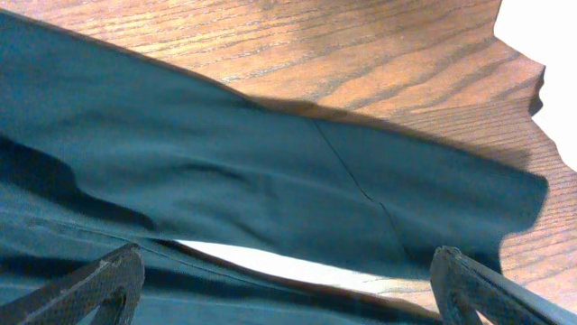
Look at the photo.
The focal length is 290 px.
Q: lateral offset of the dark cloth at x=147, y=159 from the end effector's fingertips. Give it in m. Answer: Close to 0.124m to the left.
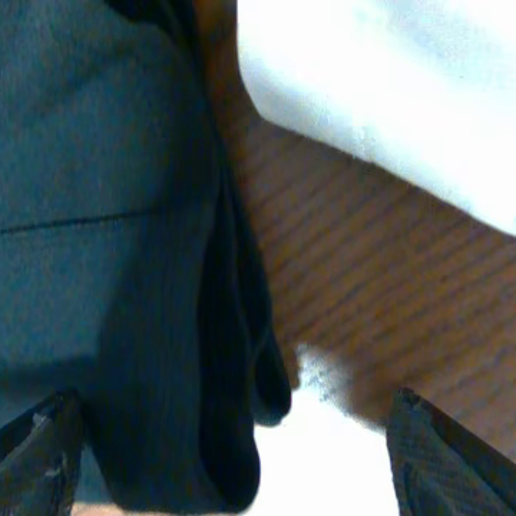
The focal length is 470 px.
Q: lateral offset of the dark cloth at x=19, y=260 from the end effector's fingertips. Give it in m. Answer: Close to 0.057m to the left.
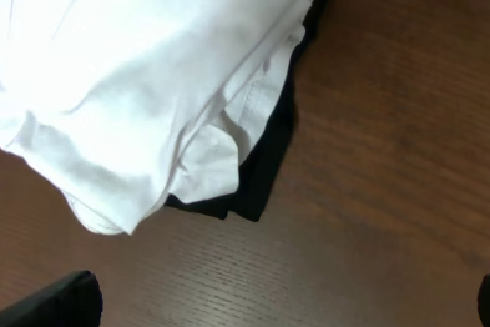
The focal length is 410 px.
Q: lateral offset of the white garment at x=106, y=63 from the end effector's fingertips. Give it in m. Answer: Close to 0.100m to the left.
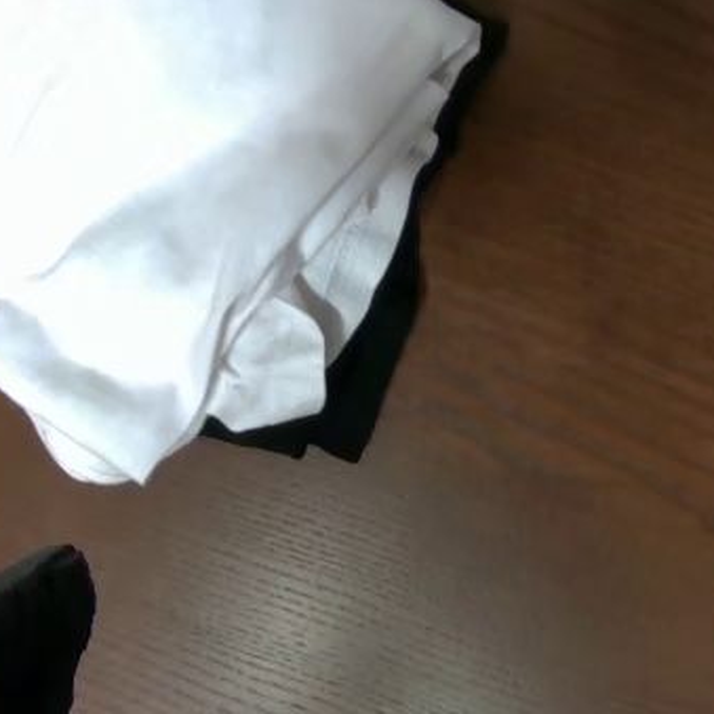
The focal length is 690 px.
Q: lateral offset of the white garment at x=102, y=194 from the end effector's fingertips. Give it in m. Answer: Close to 0.100m to the left.
